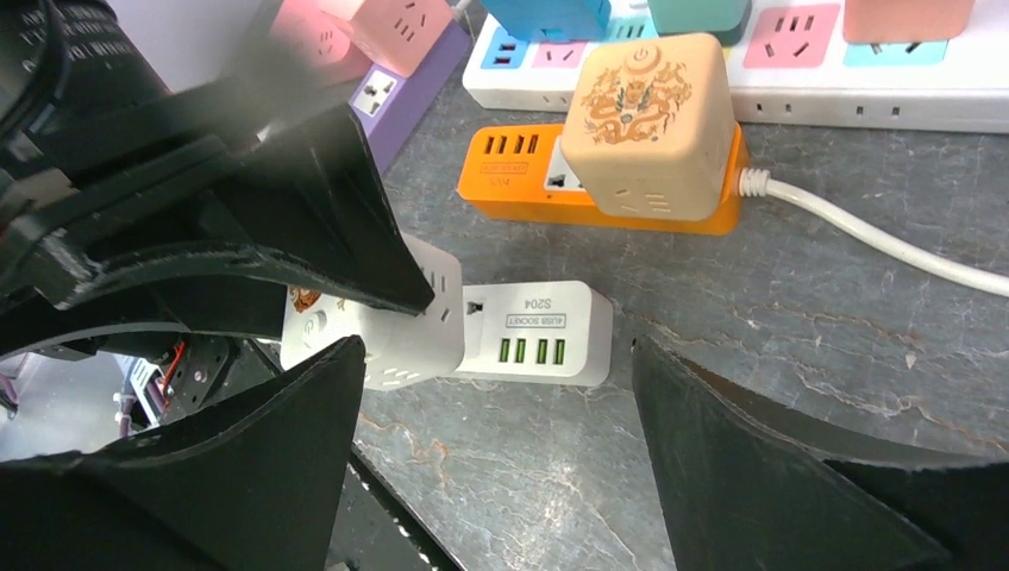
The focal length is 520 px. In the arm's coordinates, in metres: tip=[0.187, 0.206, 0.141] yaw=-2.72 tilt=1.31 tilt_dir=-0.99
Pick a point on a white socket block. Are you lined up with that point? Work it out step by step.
White socket block: at (540, 321)
Going straight down, the gripper lands at: (635, 406)
Offset right in the image: about -0.035 m
Offset up in the image: about 0.042 m
Image right, in the arm's axes = (cos(yaw), sin(yaw)) = (cos(-2.72), sin(-2.72)) = (-0.912, -0.409)
Image up, in the arm's axes = (-sin(yaw), cos(yaw)) = (0.409, -0.912)
Move = offset right * image right + offset up * image up = -0.035 * (-0.912, -0.409) + 0.042 * (0.409, -0.912) = (0.049, -0.024) m
New position = tip + move = (0.187, 0.206) + (0.049, -0.024) = (0.236, 0.182) m
Length of the move = sqrt(0.049^2 + (-0.024)^2) = 0.055 m
Lined up (within 0.02 m)? 0.055 >= 0.02, so no
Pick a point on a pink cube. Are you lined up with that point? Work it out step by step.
Pink cube: at (394, 29)
Going straight down, the gripper lands at: (635, 406)
Offset right in the image: about -0.118 m
Offset up in the image: about 0.252 m
Image right, in the arm's axes = (cos(yaw), sin(yaw)) = (cos(-2.72), sin(-2.72)) = (-0.912, -0.409)
Image up, in the arm's axes = (-sin(yaw), cos(yaw)) = (0.409, -0.912)
Move = offset right * image right + offset up * image up = -0.118 * (-0.912, -0.409) + 0.252 * (0.409, -0.912) = (0.211, -0.182) m
New position = tip + move = (0.187, 0.206) + (0.211, -0.182) = (0.398, 0.024) m
Length of the move = sqrt(0.211^2 + (-0.182)^2) = 0.279 m
Lined up (within 0.02 m)? 0.279 >= 0.02, so no
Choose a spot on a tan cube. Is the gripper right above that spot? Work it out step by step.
Tan cube: at (650, 125)
Going straight down, the gripper lands at: (635, 406)
Offset right in the image: about 0.044 m
Offset up in the image: about 0.089 m
Image right, in the arm's axes = (cos(yaw), sin(yaw)) = (cos(-2.72), sin(-2.72)) = (-0.912, -0.409)
Image up, in the arm's axes = (-sin(yaw), cos(yaw)) = (0.409, -0.912)
Move = offset right * image right + offset up * image up = 0.044 * (-0.912, -0.409) + 0.089 * (0.409, -0.912) = (-0.004, -0.099) m
New position = tip + move = (0.187, 0.206) + (-0.004, -0.099) = (0.183, 0.107) m
Length of the move = sqrt((-0.004)^2 + (-0.099)^2) = 0.099 m
Lined up (within 0.02 m)? 0.099 >= 0.02, so no
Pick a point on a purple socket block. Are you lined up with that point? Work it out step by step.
Purple socket block: at (390, 100)
Going straight down, the gripper lands at: (635, 406)
Offset right in the image: about -0.149 m
Offset up in the image: about 0.232 m
Image right, in the arm's axes = (cos(yaw), sin(yaw)) = (cos(-2.72), sin(-2.72)) = (-0.912, -0.409)
Image up, in the arm's axes = (-sin(yaw), cos(yaw)) = (0.409, -0.912)
Move = offset right * image right + offset up * image up = -0.149 * (-0.912, -0.409) + 0.232 * (0.409, -0.912) = (0.231, -0.151) m
New position = tip + move = (0.187, 0.206) + (0.231, -0.151) = (0.418, 0.055) m
Length of the move = sqrt(0.231^2 + (-0.151)^2) = 0.276 m
Lined up (within 0.02 m)? 0.276 >= 0.02, so no
